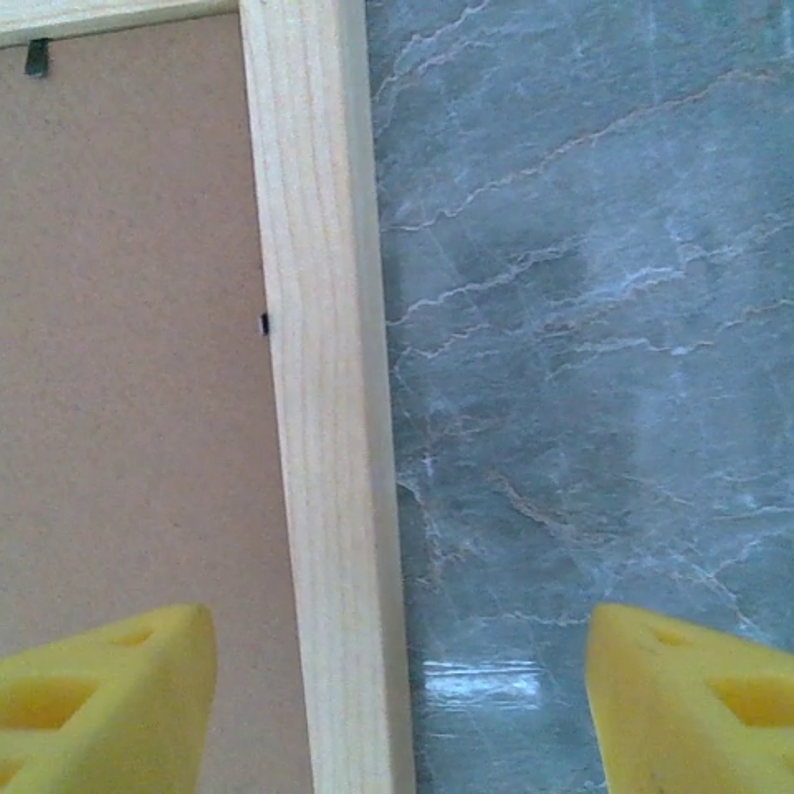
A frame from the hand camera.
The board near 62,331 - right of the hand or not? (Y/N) N.
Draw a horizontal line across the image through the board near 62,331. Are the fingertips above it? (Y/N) N.
